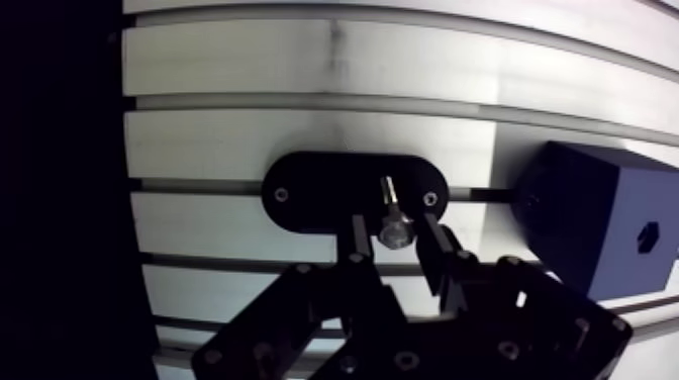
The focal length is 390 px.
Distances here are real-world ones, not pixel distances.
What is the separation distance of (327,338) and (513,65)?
21.1cm

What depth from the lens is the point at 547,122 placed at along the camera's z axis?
0.213 meters

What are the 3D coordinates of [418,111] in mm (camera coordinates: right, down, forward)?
(53, -47, 213)

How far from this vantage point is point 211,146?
212mm

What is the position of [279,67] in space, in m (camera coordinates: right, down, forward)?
(-0.024, -0.068, 0.200)

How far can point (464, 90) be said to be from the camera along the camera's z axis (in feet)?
0.665

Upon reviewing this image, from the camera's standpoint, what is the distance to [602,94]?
7.91 inches

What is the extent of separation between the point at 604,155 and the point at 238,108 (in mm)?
208

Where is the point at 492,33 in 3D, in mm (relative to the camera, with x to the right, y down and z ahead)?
(98, -94, 198)

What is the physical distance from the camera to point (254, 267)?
23.9 centimetres

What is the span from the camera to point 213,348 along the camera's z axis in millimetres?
93

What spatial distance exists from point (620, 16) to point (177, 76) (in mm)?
288

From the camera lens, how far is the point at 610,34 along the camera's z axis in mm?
188

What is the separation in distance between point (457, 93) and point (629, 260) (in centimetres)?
13.6

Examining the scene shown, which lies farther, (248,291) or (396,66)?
(248,291)

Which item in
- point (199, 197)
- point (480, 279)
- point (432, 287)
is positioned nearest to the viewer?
point (480, 279)

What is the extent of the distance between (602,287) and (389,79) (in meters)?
0.163

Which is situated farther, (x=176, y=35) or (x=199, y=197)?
(x=199, y=197)

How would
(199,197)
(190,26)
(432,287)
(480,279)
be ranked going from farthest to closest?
(199,197)
(190,26)
(432,287)
(480,279)

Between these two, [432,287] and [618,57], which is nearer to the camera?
[432,287]

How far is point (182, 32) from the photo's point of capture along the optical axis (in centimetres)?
19.3

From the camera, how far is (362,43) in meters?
0.196

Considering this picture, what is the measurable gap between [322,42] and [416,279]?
153mm
